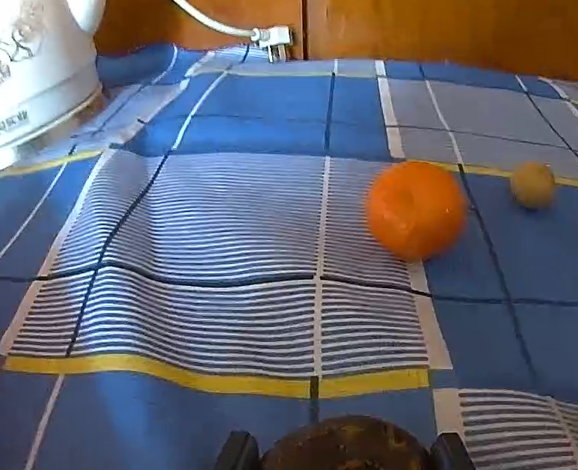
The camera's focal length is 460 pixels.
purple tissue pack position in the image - Not found.
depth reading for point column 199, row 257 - 19.3cm.
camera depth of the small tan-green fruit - 21.5cm.
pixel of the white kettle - column 6, row 63
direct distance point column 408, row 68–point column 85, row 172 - 29.1cm.
